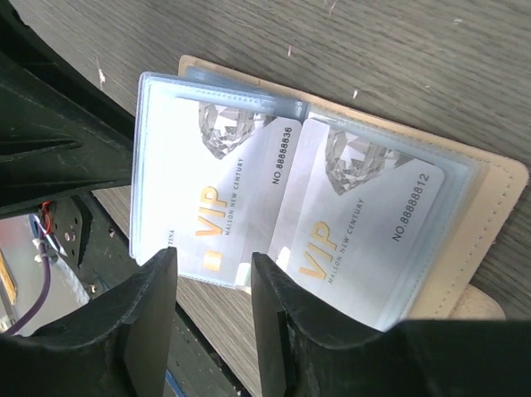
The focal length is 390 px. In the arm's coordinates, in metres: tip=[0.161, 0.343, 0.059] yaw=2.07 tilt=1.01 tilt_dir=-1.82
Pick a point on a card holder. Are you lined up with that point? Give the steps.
Card holder: at (499, 179)
Spot straight below the gripper: (271, 240)
Offset right in the picture ≈ 0.078 m
Offset up in the picture ≈ 0.037 m
Picture right, in the arm's axes = (cos(yaw), sin(yaw)) = (cos(2.07), sin(2.07)) = (-0.479, 0.878)
Picture up, in the arm's axes = (-sin(yaw), cos(yaw)) = (-0.878, -0.479)
Move = offset right × picture right + offset up × picture up = 0.078 × (-0.479, 0.878) + 0.037 × (-0.878, -0.479) = (-0.070, 0.051) m
New position = tip + move = (0.161, 0.343) + (-0.070, 0.051) = (0.091, 0.394) m
Distance to move = √((-0.070)² + 0.051²) = 0.087 m
Lined up (within 0.02 m)? 0.087 ≥ 0.02, so no
